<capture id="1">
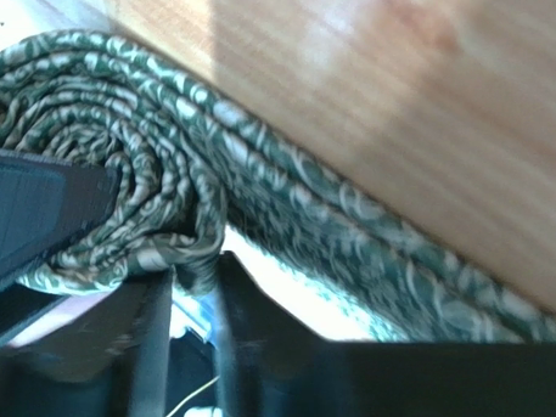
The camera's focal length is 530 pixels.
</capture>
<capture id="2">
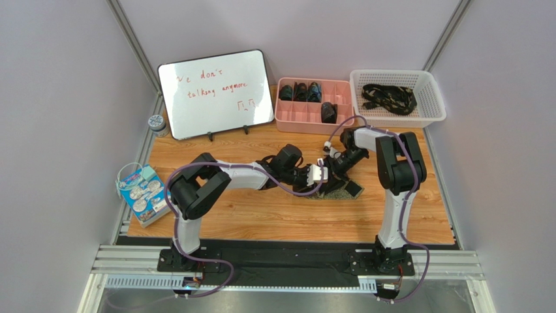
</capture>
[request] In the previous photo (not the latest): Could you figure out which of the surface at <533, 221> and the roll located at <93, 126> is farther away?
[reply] The roll located at <93, 126>
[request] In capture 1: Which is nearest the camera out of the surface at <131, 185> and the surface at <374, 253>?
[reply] The surface at <374, 253>
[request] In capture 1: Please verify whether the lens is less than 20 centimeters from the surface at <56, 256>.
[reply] Yes
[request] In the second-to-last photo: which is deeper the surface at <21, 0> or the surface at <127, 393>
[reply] The surface at <21, 0>
